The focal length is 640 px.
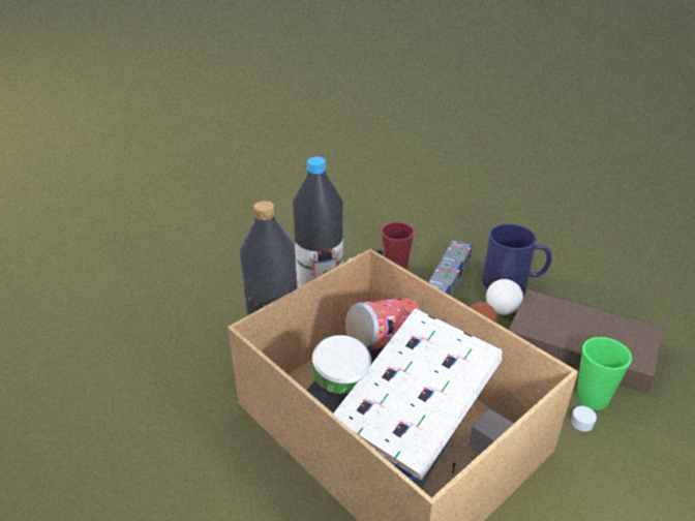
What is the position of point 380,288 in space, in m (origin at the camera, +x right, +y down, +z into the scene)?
(0.057, 0.051, 1.138)

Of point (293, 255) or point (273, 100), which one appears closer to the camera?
point (293, 255)

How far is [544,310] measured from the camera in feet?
3.879

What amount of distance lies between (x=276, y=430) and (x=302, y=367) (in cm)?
16.3

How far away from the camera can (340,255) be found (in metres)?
1.177

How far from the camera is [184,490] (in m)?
0.921

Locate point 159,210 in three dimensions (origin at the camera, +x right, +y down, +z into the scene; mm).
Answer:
(-458, -122, 1550)

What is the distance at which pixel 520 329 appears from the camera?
1141 mm

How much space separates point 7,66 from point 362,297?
6.517ft

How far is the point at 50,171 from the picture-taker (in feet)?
5.630

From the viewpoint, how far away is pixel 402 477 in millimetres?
745

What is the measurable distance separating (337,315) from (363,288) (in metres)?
0.068

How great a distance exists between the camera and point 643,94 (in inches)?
83.87

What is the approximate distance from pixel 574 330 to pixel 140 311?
0.810 meters

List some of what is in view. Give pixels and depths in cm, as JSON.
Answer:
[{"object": "cup", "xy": [397, 247], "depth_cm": 128.3}, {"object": "can", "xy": [378, 320], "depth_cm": 96.5}, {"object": "mug", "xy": [512, 258], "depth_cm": 123.1}, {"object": "box", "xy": [452, 268], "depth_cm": 128.4}]

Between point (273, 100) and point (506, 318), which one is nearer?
point (506, 318)

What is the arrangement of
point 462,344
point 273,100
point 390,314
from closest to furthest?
point 462,344, point 390,314, point 273,100

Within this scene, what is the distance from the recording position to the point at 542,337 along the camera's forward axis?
3.688 feet
